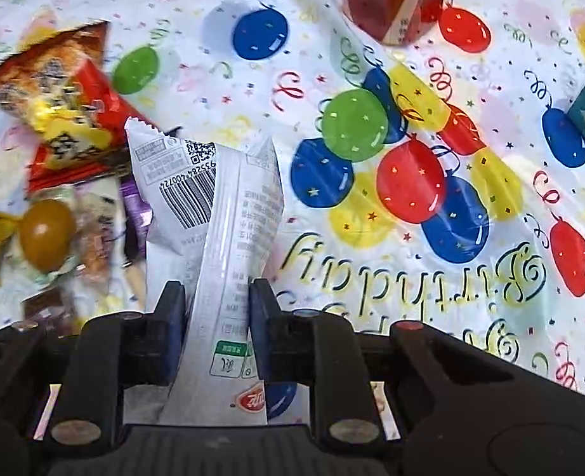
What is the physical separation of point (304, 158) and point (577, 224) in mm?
184

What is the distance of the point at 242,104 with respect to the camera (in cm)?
30.6

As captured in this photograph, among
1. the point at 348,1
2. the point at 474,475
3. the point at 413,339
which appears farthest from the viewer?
the point at 348,1

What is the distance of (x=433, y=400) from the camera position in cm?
6.9

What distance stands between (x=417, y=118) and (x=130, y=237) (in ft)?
0.61

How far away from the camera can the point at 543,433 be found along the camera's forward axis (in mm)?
57

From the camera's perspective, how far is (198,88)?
0.31 metres

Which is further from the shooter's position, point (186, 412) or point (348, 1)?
point (348, 1)

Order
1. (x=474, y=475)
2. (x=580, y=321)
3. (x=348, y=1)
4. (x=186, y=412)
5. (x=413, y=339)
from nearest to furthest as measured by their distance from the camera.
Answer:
(x=474, y=475)
(x=413, y=339)
(x=186, y=412)
(x=580, y=321)
(x=348, y=1)

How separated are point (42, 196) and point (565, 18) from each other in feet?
1.40

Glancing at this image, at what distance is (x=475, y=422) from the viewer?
6.2 cm

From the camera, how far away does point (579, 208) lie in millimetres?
268

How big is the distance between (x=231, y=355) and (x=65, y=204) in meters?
0.19

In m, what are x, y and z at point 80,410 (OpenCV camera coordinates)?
(-0.029, 0.026, 0.061)

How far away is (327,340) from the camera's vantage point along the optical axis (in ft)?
0.30

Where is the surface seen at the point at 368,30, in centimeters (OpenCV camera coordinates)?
(5.7, -14.2, 30.7)

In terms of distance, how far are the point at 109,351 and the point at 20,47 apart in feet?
1.24

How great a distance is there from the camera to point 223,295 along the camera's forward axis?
13.4 centimetres

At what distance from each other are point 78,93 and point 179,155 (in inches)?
5.99

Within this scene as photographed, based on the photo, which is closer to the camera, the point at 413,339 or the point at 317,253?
the point at 413,339

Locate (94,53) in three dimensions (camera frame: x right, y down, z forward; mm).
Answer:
(-121, -114, 261)

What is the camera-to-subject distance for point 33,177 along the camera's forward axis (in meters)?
0.29
